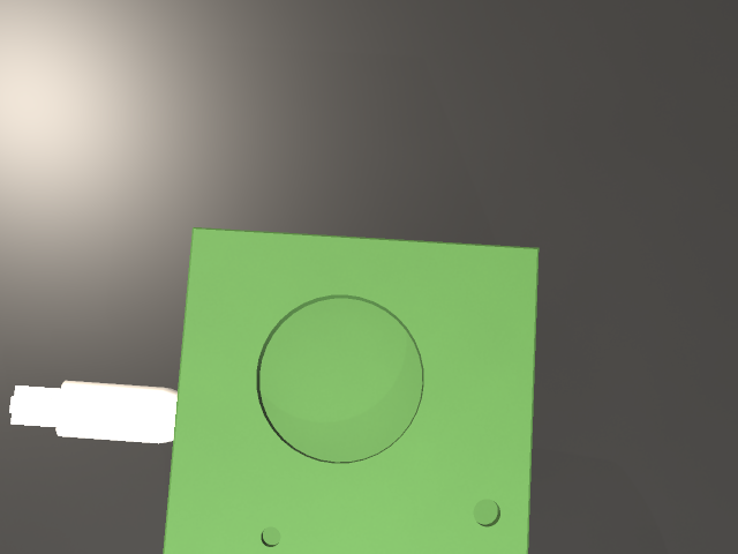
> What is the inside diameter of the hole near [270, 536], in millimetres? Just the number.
5
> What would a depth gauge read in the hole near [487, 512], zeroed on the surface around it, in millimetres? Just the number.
5
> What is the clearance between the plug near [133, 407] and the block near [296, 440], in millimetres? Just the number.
7
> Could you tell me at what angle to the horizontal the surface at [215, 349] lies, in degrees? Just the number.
0
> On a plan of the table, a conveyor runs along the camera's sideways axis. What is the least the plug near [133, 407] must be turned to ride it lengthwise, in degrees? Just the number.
4
